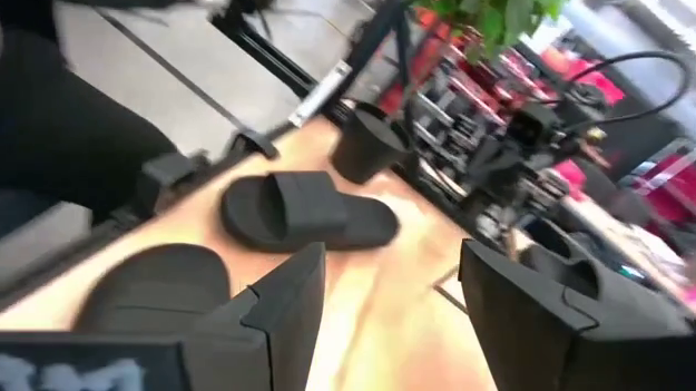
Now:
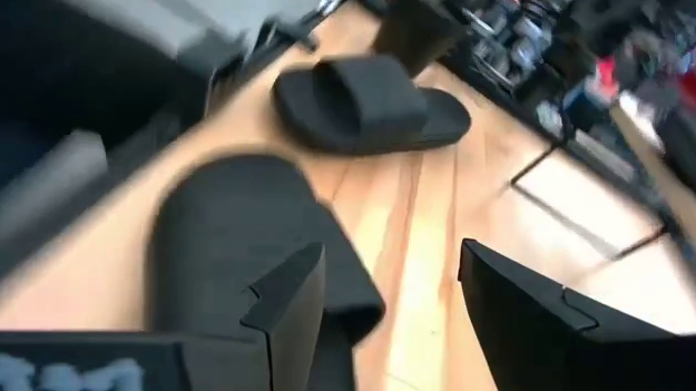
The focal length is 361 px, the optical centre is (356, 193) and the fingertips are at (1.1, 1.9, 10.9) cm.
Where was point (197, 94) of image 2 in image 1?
[152, 196]
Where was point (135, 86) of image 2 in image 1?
[108, 185]
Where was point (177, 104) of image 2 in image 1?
[137, 202]
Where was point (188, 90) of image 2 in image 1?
[146, 192]
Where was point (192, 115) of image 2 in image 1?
[146, 212]
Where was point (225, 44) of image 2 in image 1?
[184, 160]
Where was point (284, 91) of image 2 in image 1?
[228, 197]
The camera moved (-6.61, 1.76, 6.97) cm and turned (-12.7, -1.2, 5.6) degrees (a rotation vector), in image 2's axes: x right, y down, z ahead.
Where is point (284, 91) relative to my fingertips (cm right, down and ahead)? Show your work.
Match in image 1: (228, 197)
Lens distortion: small
Without the rotation = (228, 197) rotated by (12.7, 1.2, -5.6) degrees = (231, 129)
Shift in x = 231 − 284 = -53 px
Pixels from centre = 231 − 356 = -125 px
Depth = (focal length × move right − pixels from centre × move ahead) ÷ shift = (361 × (-6.61) − (-125) × 6.97) ÷ (-53) = (-2386.21 − (-871.25)) ÷ (-53) = -1514.96 ÷ (-53) = 28.6 cm
Right of the camera = (x − centre x) × depth ÷ focal length = (284 − 356) × 28.6 ÷ 361 = -5.7 cm
Down from the camera = (y − centre y) × depth ÷ focal length = (91 − 193) × 28.6 ÷ 361 = -8.1 cm
Offset = (right, down, depth) − fingertips = (-5.7, -8.1, 28.6) − (1.1, 1.9, 10.9) = (-6.8, -10.0, 17.7) cm
Would the fingertips close on that exact spot? no
